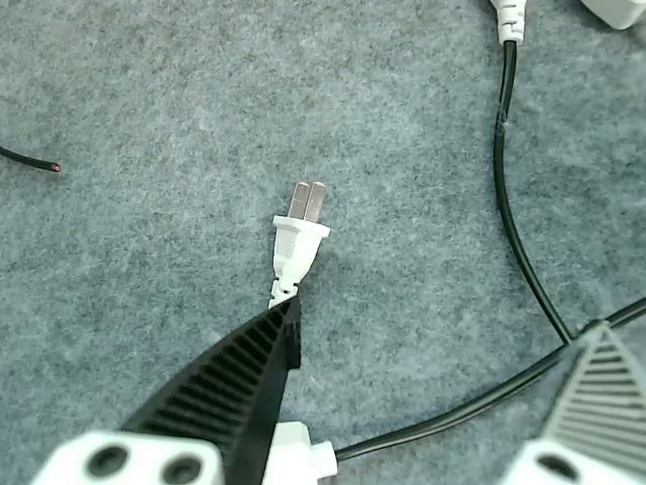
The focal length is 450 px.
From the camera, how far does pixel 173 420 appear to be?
8.3 cm

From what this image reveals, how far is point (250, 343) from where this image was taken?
4.17 inches

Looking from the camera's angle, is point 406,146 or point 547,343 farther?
point 406,146

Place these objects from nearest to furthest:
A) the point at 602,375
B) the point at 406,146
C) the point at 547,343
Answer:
the point at 602,375 < the point at 547,343 < the point at 406,146

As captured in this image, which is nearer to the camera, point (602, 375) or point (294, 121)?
point (602, 375)

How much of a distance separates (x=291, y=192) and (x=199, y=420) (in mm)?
117

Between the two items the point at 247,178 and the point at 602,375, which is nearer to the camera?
the point at 602,375

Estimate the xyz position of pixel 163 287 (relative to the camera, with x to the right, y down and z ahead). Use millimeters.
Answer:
(-65, 18, 186)

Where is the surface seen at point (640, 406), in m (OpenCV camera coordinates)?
(0.058, 0.030, 0.083)

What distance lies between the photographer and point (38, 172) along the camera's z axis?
203 millimetres

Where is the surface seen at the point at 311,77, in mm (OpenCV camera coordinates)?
(-5, -71, 196)

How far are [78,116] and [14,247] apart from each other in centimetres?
6.4

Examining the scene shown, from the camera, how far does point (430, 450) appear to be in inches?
6.40

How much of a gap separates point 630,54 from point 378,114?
0.338 feet

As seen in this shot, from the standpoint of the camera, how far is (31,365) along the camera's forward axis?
0.611 ft

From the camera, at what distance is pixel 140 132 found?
0.659ft

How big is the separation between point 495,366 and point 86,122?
19.9 centimetres

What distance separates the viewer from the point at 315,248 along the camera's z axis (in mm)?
167

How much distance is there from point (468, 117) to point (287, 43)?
0.278ft

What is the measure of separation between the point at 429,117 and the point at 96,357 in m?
0.17

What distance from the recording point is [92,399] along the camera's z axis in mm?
180

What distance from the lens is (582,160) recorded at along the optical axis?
175mm

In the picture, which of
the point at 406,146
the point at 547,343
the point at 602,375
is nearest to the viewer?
the point at 602,375
